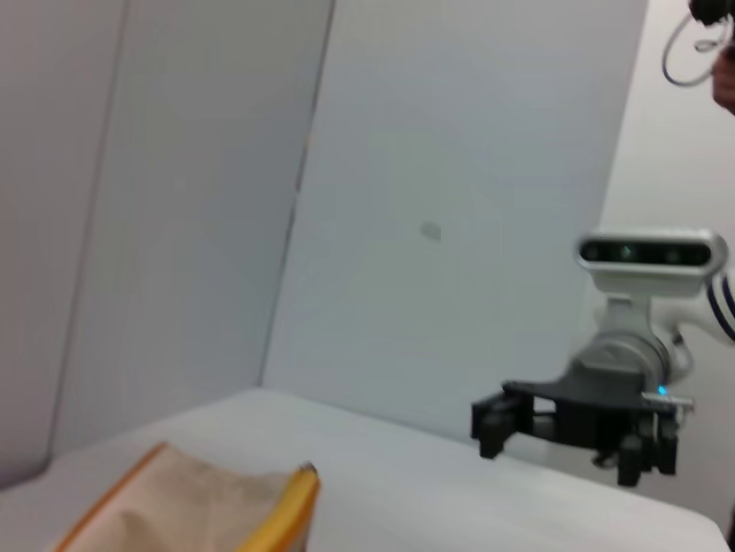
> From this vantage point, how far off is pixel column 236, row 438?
76.5 centimeters.
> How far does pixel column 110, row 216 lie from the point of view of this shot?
62.9 centimeters.
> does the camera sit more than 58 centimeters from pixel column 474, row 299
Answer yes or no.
Yes.
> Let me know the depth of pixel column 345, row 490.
67.9 centimeters.
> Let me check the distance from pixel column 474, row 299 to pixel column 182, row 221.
39.5 centimeters.
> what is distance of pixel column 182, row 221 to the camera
73.7 centimeters.
